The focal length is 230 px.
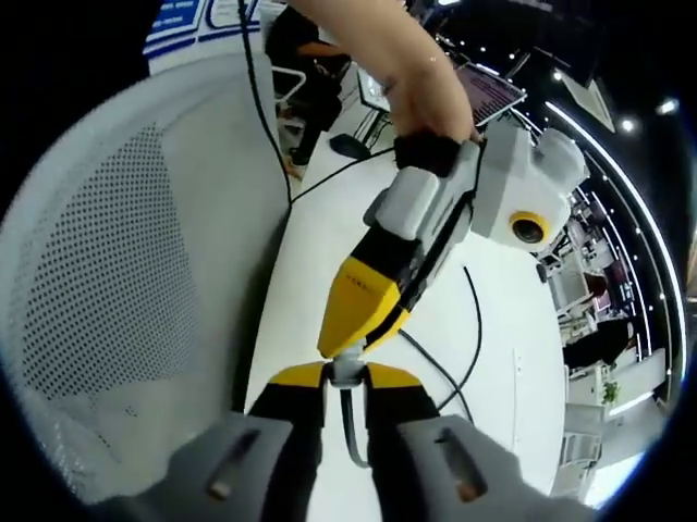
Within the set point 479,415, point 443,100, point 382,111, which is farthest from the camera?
point 382,111

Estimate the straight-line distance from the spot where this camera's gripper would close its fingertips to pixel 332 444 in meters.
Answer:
0.171

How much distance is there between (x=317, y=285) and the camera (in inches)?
11.82

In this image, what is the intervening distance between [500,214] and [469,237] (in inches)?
19.45

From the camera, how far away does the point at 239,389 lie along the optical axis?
207 mm

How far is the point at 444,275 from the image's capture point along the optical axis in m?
0.426

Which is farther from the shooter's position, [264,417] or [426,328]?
[426,328]

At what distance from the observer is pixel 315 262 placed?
0.315 meters

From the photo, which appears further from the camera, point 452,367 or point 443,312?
point 443,312

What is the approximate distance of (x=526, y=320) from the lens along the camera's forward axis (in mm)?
530

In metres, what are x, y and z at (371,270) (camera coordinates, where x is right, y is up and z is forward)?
(0.010, -0.003, 0.094)

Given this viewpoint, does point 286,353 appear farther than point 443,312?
No

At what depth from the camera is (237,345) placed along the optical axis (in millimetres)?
228

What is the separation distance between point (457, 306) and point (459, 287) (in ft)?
0.148

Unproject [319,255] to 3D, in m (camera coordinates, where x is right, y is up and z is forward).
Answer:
(-0.040, 0.012, 0.323)

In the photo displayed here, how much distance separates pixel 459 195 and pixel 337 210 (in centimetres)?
29.0

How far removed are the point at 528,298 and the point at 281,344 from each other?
0.781 meters

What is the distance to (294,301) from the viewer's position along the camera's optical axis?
27.5 cm

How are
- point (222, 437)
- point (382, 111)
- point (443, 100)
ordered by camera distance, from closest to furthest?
point (222, 437)
point (443, 100)
point (382, 111)

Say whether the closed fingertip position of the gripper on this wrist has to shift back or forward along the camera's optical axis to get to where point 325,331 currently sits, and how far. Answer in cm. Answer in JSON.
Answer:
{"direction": "back", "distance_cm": 2.4}

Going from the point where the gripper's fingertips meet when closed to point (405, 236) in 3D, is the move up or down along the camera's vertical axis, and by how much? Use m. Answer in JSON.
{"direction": "up", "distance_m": 0.073}

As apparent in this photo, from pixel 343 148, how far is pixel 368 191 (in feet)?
0.410

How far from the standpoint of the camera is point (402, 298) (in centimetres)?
12.9

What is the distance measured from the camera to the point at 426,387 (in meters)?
0.293

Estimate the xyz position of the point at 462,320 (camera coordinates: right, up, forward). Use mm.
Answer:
(219, -109, 392)

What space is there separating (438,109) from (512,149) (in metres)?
0.054

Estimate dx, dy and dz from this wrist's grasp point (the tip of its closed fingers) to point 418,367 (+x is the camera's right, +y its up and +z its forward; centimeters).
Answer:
(10.1, -9.3, 17.9)
